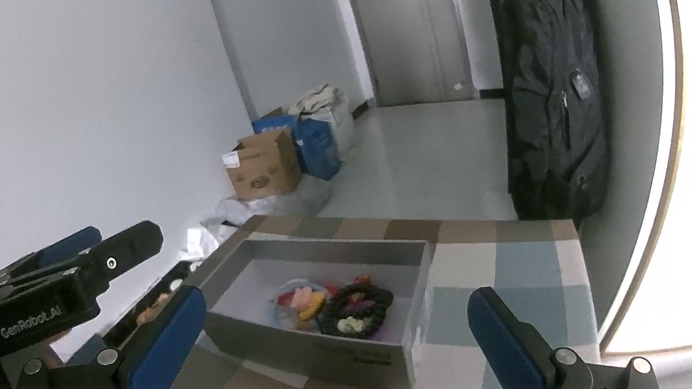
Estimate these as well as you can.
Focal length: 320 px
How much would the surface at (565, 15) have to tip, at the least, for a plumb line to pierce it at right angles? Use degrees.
75
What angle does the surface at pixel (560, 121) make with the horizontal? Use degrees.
86
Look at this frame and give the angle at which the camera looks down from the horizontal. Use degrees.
26
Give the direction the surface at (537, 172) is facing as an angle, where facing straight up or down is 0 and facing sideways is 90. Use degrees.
89
